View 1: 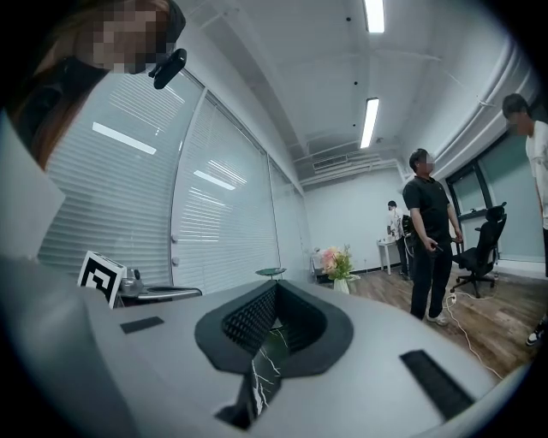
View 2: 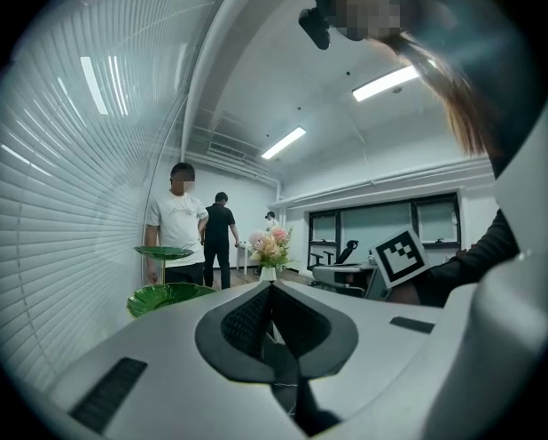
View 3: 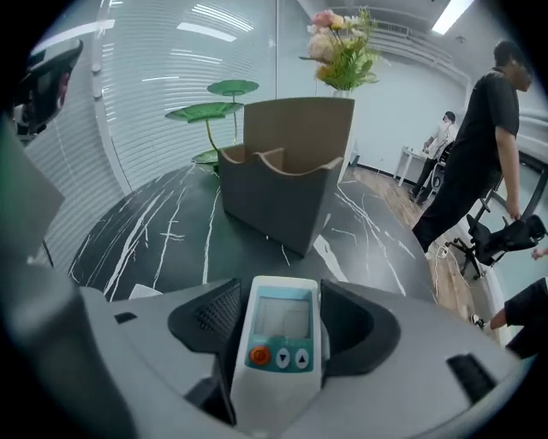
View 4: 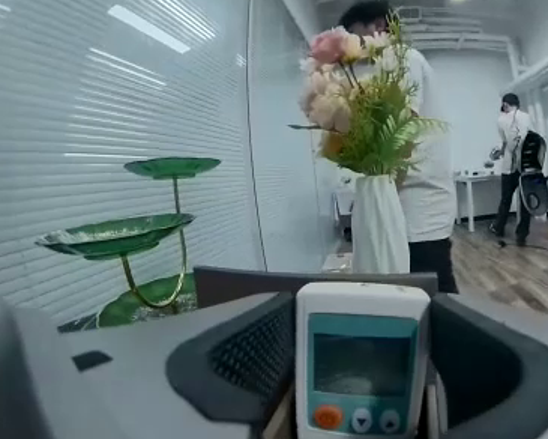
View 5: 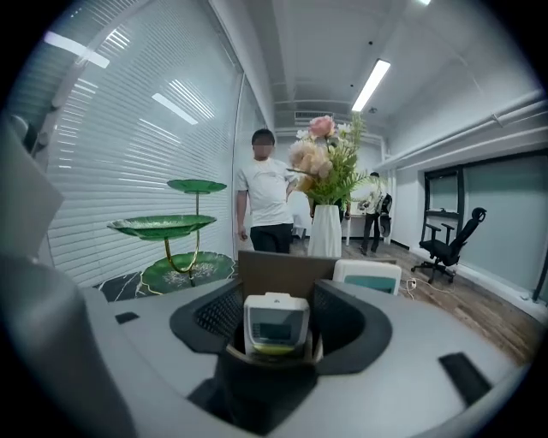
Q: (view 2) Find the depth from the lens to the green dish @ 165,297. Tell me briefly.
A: The camera is 0.24 m from the green dish @ 165,297.
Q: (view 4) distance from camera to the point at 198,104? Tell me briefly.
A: Somewhere near 0.82 m.
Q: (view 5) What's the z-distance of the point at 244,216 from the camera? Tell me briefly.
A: Roughly 1.15 m.
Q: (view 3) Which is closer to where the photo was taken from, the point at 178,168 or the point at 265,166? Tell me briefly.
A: The point at 265,166 is the nearer one.
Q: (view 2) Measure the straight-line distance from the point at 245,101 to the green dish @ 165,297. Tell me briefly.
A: It's about 2.93 m.
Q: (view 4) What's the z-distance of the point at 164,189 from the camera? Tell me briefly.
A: It's about 0.72 m away.
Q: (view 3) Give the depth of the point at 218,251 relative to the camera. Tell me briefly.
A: 0.15 m, roughly.
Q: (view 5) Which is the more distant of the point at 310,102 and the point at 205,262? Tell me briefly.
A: That's the point at 310,102.
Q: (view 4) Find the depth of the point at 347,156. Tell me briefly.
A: The camera is 0.22 m from the point at 347,156.
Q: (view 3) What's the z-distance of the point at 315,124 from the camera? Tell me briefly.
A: I'd estimate 0.13 m.
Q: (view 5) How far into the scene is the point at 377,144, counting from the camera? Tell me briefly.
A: 2.79 m from the camera.
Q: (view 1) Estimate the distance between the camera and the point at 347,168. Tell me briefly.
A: That's 3.03 m.
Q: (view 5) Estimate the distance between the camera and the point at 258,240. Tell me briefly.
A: The depth is 1.08 m.
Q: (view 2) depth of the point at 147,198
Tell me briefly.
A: Estimated at 0.75 m.
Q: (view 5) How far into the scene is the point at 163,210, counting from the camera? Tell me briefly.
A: It's 0.47 m away.
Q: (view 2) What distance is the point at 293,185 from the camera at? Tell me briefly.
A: Roughly 4.00 m from the viewpoint.
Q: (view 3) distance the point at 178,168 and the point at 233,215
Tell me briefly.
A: Roughly 0.55 m.
